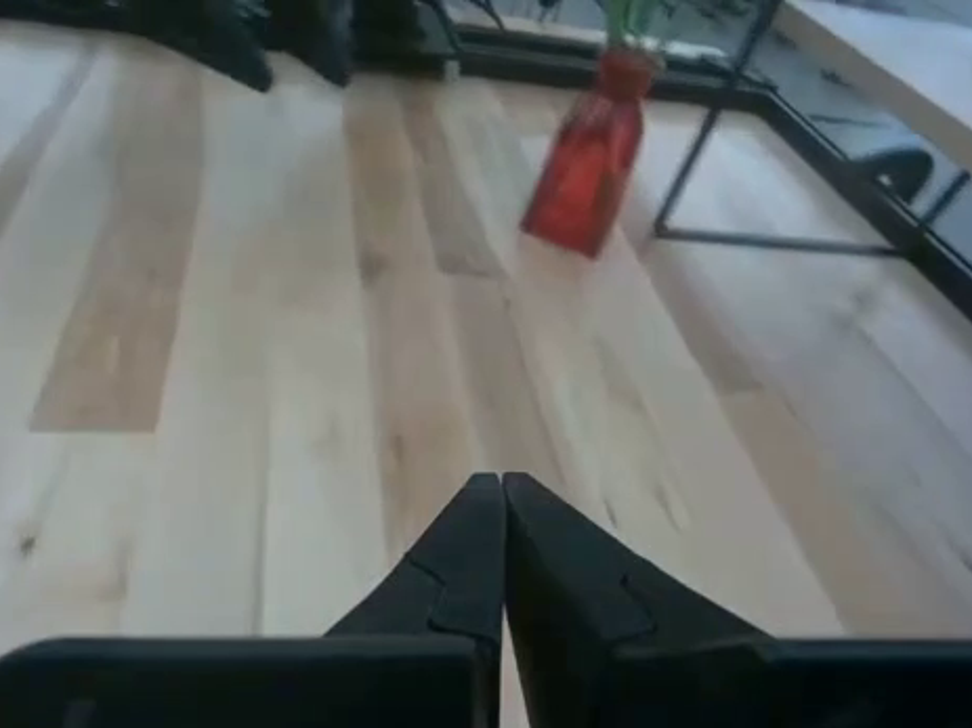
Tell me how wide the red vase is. About 47 mm
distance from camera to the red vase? About 387 mm
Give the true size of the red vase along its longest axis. About 111 mm
